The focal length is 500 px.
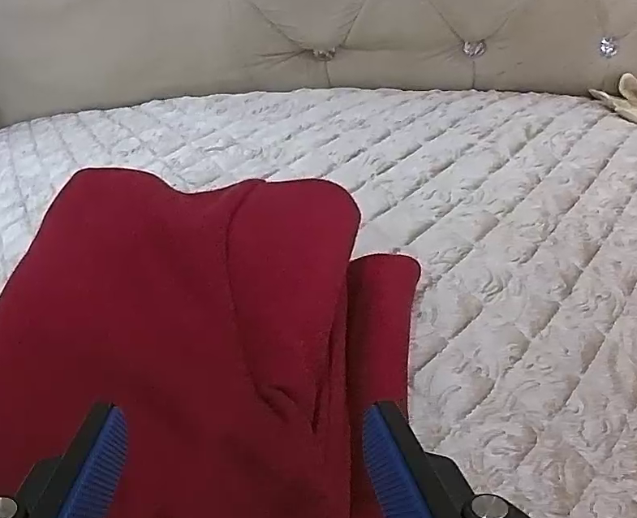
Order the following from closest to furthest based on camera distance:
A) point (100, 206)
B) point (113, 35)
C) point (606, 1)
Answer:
point (100, 206) < point (606, 1) < point (113, 35)

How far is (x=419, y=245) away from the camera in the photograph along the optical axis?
30.5 centimetres

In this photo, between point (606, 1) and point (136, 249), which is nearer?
point (136, 249)

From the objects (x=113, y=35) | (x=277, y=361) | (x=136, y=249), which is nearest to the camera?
(x=277, y=361)

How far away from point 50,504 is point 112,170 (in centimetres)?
25.3

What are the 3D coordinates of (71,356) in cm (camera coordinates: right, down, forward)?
(-9.9, 3.9, 18.2)

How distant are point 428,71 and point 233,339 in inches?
16.12

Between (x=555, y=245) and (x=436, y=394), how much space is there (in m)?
0.135

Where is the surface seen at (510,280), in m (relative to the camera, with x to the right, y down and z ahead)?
(0.112, 0.011, 0.274)

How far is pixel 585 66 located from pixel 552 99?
0.063 meters

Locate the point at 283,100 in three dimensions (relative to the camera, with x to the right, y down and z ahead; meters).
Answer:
(-0.033, -0.162, 0.492)

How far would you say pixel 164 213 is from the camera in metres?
0.242

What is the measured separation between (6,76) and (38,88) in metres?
0.066

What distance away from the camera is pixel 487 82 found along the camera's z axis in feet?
1.607

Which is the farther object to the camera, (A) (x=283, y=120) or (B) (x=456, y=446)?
(A) (x=283, y=120)

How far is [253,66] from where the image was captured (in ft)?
1.676

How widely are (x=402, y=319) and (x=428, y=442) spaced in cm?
5.6

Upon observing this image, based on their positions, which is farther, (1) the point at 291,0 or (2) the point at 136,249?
(1) the point at 291,0

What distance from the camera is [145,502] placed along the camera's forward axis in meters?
0.133

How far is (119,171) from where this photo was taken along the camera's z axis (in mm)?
285

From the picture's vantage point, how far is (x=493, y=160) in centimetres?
36.7

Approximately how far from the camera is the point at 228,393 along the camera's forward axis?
0.163 metres

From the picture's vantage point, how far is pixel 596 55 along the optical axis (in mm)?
442
